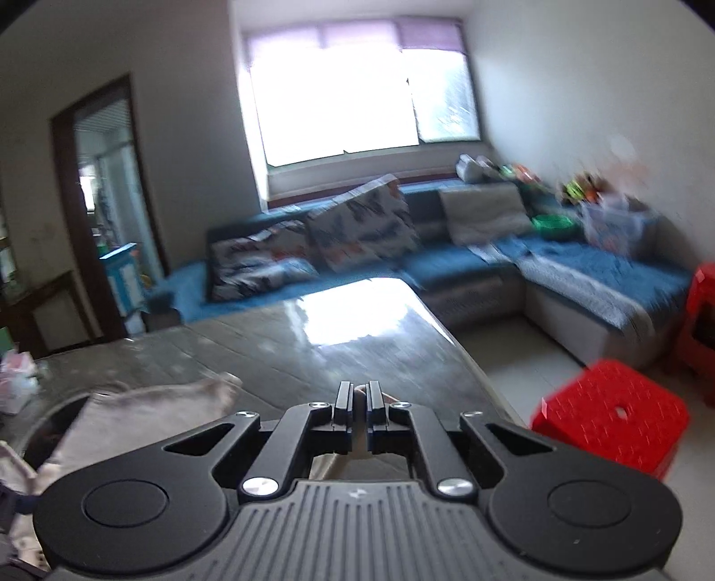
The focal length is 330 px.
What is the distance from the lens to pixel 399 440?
3.65 inches

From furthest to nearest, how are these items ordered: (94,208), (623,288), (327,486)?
1. (94,208)
2. (623,288)
3. (327,486)

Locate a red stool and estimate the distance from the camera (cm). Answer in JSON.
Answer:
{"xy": [612, 416], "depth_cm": 44.2}

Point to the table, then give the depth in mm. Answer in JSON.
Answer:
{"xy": [277, 358], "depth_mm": 454}

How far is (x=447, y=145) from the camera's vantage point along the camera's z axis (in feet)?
8.398

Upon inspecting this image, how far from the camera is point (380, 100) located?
7.995ft

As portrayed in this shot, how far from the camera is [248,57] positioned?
209.1 cm

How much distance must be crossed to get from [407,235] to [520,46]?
173.7 cm

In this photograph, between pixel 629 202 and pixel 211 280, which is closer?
pixel 629 202

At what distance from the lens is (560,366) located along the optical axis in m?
1.262

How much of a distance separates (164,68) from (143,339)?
2.075 metres

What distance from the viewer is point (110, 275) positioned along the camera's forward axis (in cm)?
245.6

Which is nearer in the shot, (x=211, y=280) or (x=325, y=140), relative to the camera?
(x=211, y=280)

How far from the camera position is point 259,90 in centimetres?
225.5

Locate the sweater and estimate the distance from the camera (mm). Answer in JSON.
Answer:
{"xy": [148, 411], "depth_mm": 362}

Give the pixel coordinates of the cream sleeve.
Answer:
[359, 393]

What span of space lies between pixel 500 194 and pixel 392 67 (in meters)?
1.528

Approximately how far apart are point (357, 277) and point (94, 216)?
3.246 m

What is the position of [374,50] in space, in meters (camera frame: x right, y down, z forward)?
(0.141, -2.233, 2.214)

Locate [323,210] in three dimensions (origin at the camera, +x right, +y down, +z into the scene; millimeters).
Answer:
(-201, -591, 1897)

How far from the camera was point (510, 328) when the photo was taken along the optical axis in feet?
5.257
